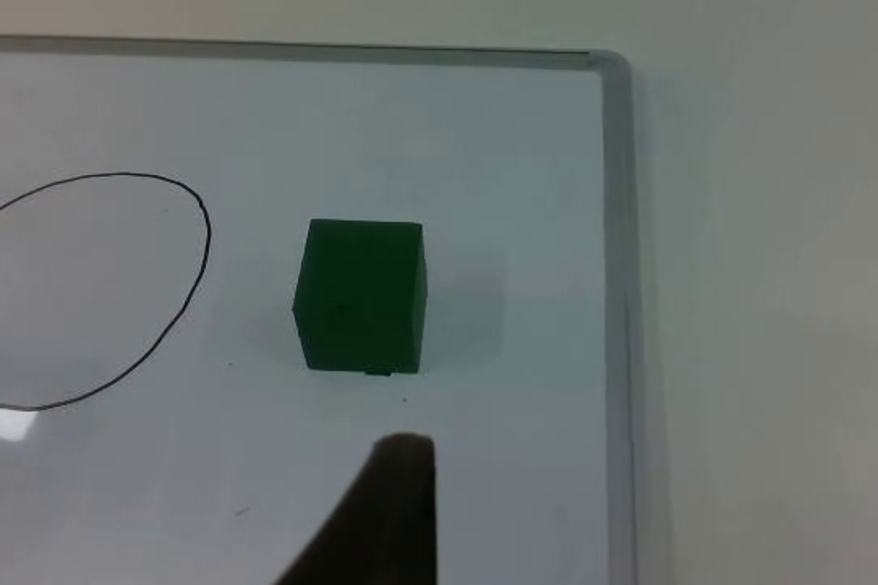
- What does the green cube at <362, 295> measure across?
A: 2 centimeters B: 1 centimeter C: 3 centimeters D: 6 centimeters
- D
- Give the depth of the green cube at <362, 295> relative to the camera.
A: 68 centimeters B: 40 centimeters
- B
